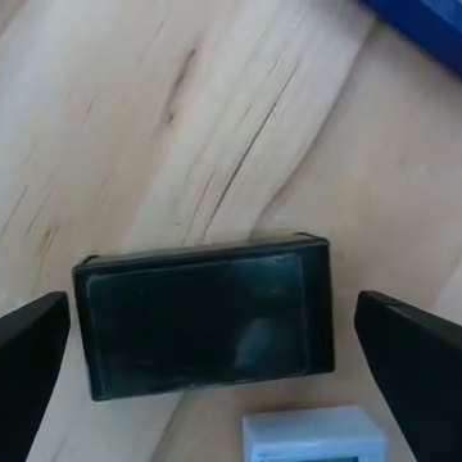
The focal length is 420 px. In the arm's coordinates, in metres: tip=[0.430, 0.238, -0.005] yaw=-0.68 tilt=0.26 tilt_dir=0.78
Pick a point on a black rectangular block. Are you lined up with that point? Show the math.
Black rectangular block: at (203, 318)
Going straight down, the gripper lands at: (215, 307)
Error right in the picture ≈ -0.003 m
Error up in the picture ≈ 0.001 m
Picture right, in the arm's axes = (cos(yaw), sin(yaw)) = (cos(-0.68), sin(-0.68)) = (0.778, -0.629)
Picture up, in the arm's axes = (-sin(yaw), cos(yaw)) = (0.629, 0.778)
Move = error right × picture right + error up × picture up = -0.003 × (0.778, -0.629) + 0.001 × (0.629, 0.778) = (-0.002, 0.003) m
Target = tip + move = (0.430, 0.238) + (-0.002, 0.003) = (0.428, 0.241) m
Length of the move = √((-0.002)² + 0.003²) = 0.004 m
Lined up (within 0.02 m)? 0.004 < 0.02, so yes
